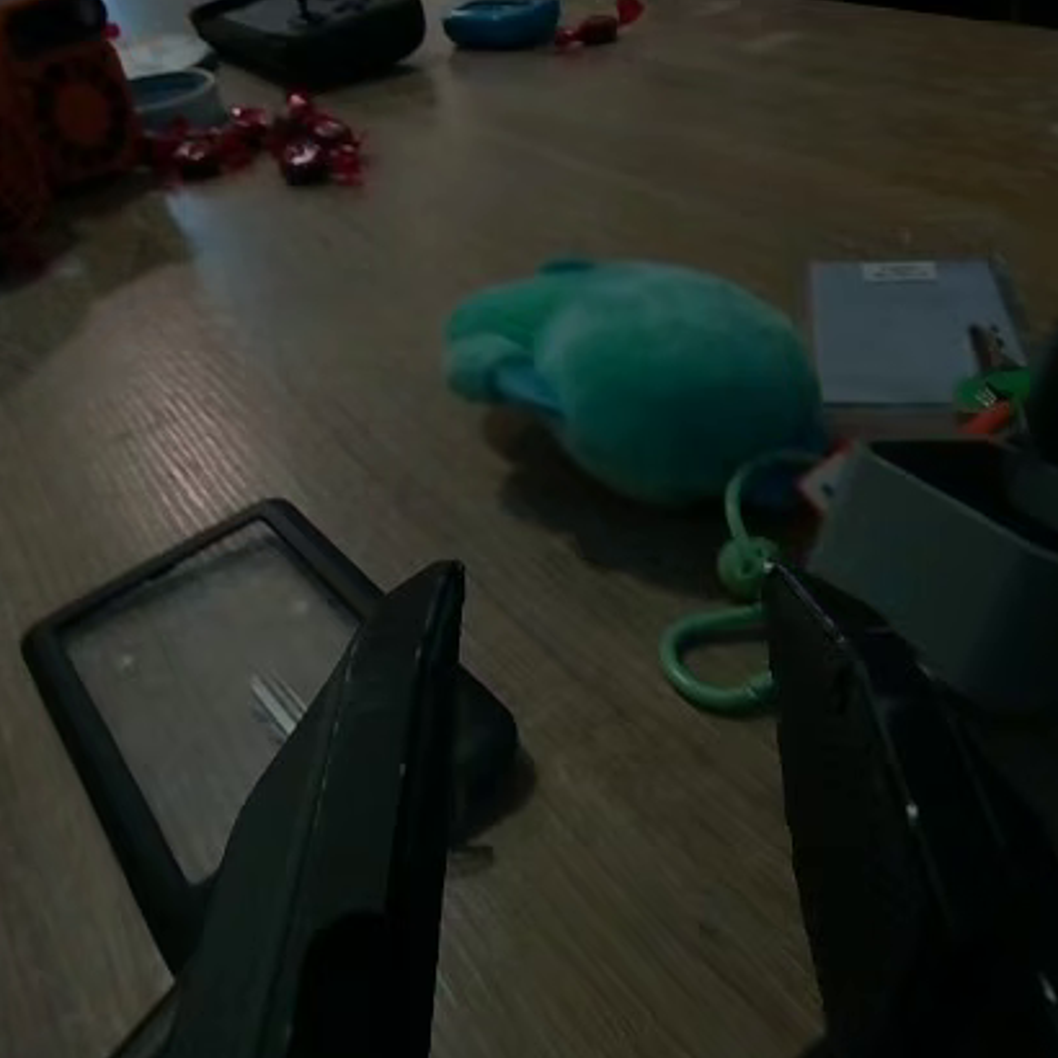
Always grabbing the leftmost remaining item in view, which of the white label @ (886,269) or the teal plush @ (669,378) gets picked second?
the white label
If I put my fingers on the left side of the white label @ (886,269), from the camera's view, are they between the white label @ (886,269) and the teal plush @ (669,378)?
yes
